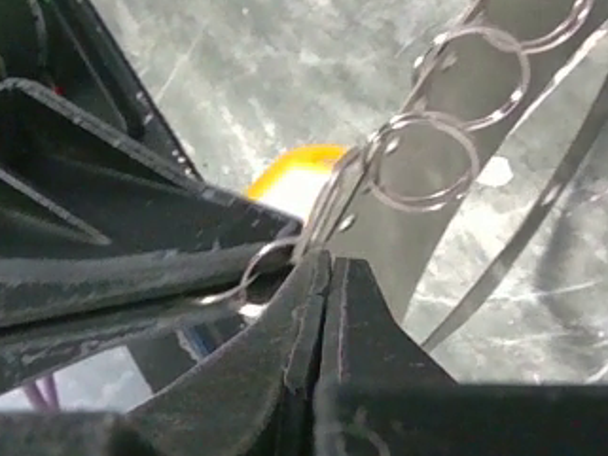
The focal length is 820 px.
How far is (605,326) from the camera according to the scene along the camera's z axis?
0.26m

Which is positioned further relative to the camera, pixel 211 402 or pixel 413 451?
pixel 211 402

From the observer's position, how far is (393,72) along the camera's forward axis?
0.30 m

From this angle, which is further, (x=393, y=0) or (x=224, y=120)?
(x=224, y=120)

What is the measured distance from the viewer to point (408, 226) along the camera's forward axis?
0.17 meters

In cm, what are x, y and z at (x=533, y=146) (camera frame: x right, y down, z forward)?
(7.6, -2.7, 26.6)

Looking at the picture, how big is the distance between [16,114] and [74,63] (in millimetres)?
258

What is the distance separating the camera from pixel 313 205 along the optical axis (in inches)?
6.64

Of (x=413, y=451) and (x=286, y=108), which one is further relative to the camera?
(x=286, y=108)

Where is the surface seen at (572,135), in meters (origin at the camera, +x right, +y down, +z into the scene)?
(0.086, -0.030, 0.255)

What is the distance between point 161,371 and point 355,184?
305 mm

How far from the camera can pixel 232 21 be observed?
1.180 feet

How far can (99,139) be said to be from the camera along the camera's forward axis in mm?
184

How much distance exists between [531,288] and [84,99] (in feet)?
0.87

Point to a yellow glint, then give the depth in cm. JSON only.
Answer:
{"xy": [296, 173], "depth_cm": 19.4}

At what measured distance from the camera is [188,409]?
0.265ft

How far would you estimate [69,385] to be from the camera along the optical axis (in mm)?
511

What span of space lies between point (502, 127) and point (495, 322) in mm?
144
